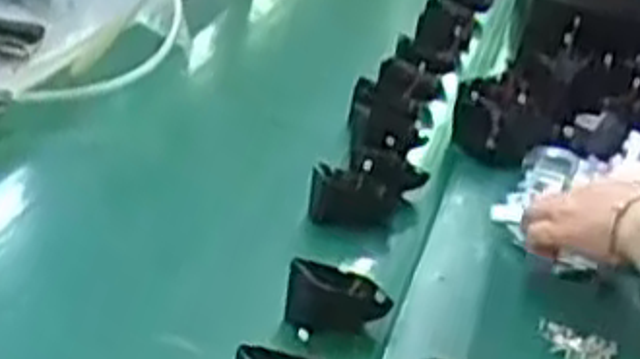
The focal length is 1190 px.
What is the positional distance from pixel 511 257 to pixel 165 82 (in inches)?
21.29

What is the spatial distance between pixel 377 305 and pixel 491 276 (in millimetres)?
171

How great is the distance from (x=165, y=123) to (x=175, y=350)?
2.321ft

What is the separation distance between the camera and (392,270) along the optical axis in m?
0.974

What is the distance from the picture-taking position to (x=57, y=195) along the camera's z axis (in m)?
1.054

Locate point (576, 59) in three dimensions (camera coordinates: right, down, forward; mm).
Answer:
(264, -124, 1284)

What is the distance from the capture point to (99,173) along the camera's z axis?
43.67 inches

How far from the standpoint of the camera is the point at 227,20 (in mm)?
1841

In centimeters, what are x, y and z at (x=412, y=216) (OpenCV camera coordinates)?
(7.6, 3.1, 101.1)

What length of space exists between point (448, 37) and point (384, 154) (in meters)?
0.498

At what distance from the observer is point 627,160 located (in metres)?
1.099

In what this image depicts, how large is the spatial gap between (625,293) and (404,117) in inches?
14.75

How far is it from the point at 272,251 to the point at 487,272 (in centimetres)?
16.9

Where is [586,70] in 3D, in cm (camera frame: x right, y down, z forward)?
(27.5, -11.2, 128.9)

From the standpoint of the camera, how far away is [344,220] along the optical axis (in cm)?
95.4

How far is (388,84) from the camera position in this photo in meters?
1.288

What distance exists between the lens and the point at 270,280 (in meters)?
0.974

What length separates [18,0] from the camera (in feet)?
4.560
